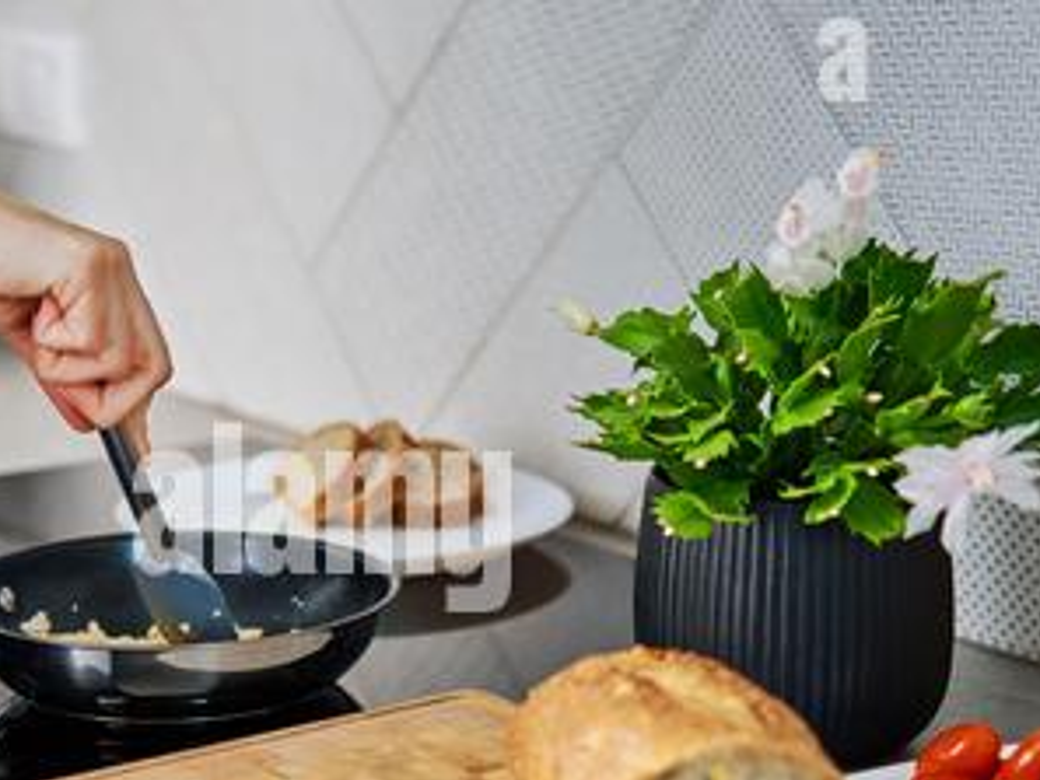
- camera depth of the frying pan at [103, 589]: 7 ft
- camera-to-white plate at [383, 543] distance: 8 ft
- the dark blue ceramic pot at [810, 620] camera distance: 7 ft
